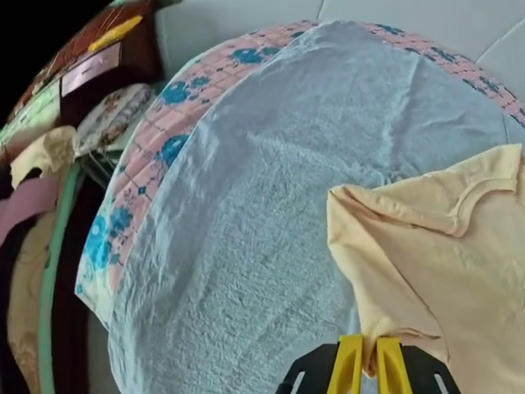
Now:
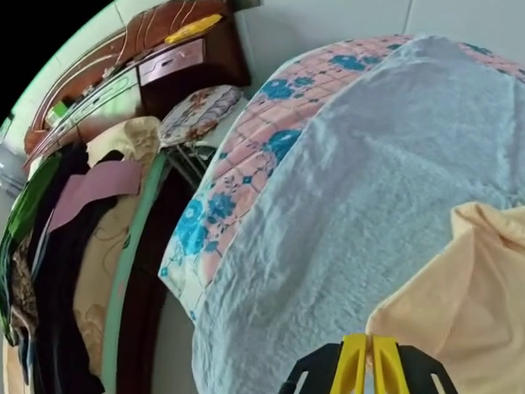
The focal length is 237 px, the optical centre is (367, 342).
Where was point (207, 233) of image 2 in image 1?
[111, 247]
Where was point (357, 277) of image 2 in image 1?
[238, 268]
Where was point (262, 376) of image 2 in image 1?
[169, 370]
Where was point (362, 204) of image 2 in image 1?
[240, 200]
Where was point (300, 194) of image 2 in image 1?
[185, 200]
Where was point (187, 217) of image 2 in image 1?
[93, 234]
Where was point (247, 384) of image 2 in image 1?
[157, 379]
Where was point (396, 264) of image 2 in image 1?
[273, 251]
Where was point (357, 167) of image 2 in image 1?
[238, 164]
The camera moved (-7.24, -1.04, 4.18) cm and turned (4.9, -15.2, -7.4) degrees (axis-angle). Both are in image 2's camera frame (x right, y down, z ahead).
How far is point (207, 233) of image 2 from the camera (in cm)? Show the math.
Match in image 1: (111, 247)
Lens distortion: too large to triangulate
Estimated depth ~ 29.1 cm
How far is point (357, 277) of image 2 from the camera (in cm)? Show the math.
Match in image 1: (238, 268)
Lens distortion: too large to triangulate
Estimated depth ~ 30.5 cm
